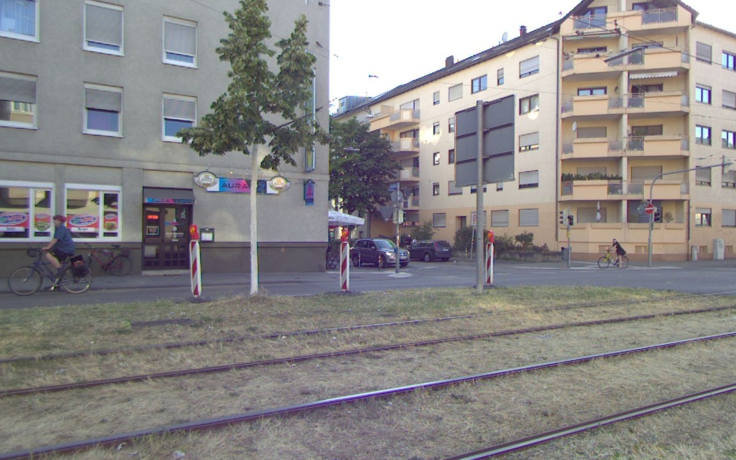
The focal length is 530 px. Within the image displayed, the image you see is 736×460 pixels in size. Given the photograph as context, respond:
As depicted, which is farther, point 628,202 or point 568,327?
point 628,202

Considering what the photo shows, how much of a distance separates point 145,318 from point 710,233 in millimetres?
40564

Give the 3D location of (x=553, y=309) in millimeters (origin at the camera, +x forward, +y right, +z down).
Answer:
(9583, 3382, 1396)

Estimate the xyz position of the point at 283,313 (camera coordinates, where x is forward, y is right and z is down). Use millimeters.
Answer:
(8671, -1383, 1310)

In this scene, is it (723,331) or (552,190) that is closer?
(723,331)

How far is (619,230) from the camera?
35.0 meters

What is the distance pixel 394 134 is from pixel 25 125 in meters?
41.5

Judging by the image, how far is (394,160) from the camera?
47861mm

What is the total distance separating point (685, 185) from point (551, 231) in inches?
353

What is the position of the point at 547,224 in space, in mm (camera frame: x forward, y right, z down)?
(38346, 13093, -392)

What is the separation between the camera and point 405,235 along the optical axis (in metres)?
44.7

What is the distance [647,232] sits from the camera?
1360 inches

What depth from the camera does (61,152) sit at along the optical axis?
683 inches

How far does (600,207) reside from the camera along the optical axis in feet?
122

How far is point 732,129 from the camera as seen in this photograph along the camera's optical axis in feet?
128

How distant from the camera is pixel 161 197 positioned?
725 inches

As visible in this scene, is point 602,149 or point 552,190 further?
point 552,190

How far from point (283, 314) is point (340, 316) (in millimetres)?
922

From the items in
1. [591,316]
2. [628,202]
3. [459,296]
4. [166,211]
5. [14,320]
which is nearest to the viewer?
[14,320]

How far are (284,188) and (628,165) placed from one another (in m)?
26.8

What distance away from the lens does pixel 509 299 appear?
35.0 ft

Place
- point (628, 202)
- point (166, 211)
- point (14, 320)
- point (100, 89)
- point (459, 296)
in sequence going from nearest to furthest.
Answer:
point (14, 320) < point (459, 296) < point (100, 89) < point (166, 211) < point (628, 202)

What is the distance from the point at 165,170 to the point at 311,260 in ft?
21.9
